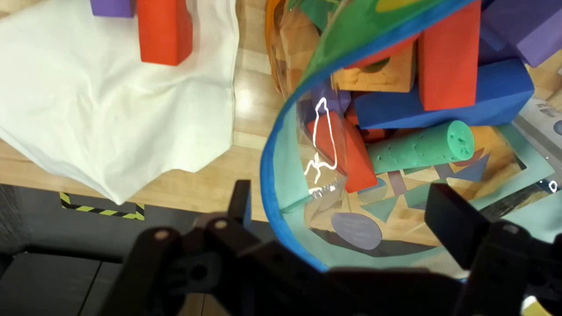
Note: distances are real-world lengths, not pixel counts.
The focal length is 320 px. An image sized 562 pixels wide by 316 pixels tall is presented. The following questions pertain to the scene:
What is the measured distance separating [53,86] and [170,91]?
13.8 centimetres

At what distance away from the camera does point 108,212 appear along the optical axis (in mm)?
2012

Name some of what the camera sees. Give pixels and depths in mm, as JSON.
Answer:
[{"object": "green block", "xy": [417, 147], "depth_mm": 320}, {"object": "red block", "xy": [344, 151], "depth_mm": 346}, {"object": "blue block", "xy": [443, 117], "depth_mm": 304}]

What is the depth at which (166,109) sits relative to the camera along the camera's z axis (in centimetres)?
43.2

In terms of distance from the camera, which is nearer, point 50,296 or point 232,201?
point 232,201

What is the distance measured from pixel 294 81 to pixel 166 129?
0.211 meters

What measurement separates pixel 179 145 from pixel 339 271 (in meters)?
0.433

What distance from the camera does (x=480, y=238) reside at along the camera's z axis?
4.76 inches

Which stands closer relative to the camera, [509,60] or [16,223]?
[509,60]

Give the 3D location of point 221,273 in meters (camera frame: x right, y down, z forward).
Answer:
(-0.022, 0.041, 0.115)

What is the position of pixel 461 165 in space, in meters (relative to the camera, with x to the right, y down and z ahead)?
(0.197, 0.007, 0.353)

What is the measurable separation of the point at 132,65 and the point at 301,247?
29.7 cm

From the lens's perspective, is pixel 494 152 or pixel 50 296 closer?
pixel 494 152

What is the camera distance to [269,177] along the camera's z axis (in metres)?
0.235

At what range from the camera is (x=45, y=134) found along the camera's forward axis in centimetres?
42.1

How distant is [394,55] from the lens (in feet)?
0.921

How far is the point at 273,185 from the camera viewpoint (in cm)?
24.4

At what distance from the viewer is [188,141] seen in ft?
1.595
